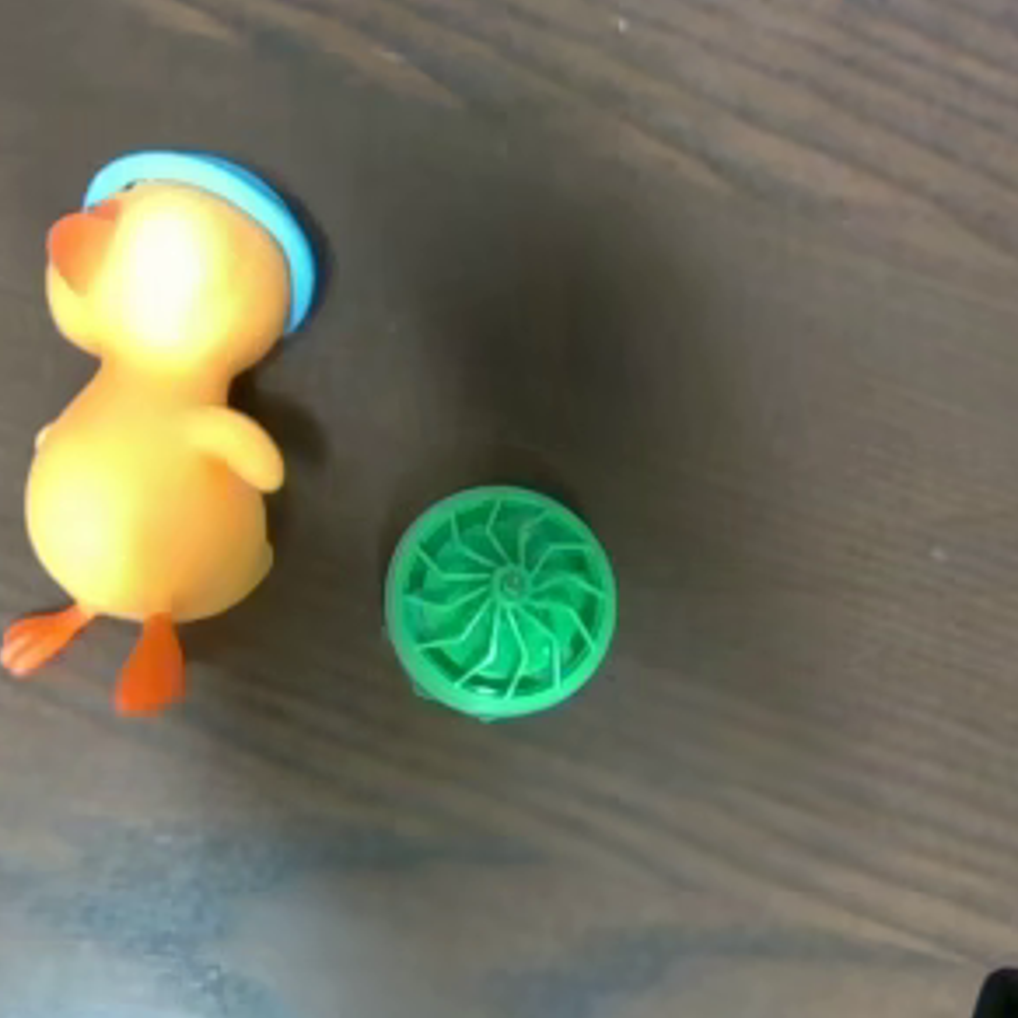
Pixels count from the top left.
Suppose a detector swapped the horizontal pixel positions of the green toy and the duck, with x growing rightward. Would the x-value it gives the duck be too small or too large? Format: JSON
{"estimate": "too large"}
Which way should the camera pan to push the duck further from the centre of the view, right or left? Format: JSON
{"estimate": "right"}
